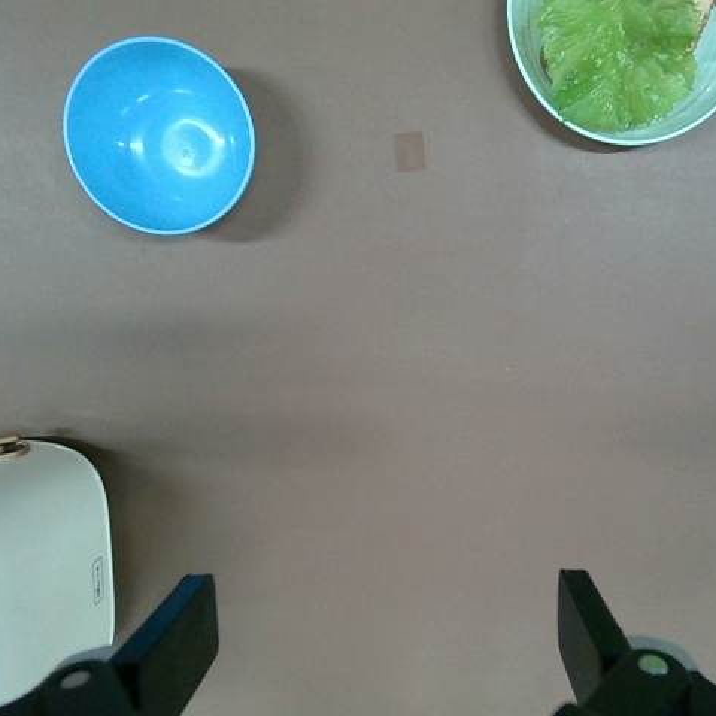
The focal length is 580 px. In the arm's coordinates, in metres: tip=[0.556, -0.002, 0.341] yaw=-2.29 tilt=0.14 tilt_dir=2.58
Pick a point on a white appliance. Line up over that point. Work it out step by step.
White appliance: pixel (27, 567)
Spot straight below the gripper: (405, 346)
Gap right in the image: about -0.269 m
Gap up in the image: about -0.127 m
Image right, in the arm's axes = (cos(yaw), sin(yaw)) = (cos(-2.29), sin(-2.29)) = (-0.659, -0.752)
Image up, in the arm's axes = (-sin(yaw), cos(yaw)) = (0.752, -0.659)
Move = gap right * image right + gap up * image up = -0.269 * (-0.659, -0.752) + (-0.127) * (0.752, -0.659) = (0.082, 0.286) m
Goal = tip + move = (0.556, -0.002) + (0.082, 0.286) = (0.638, 0.284) m
Distance to move = sqrt(0.082^2 + 0.286^2) = 0.298 m
Already lined up (within 0.02 m)? 0.298 >= 0.02, so no
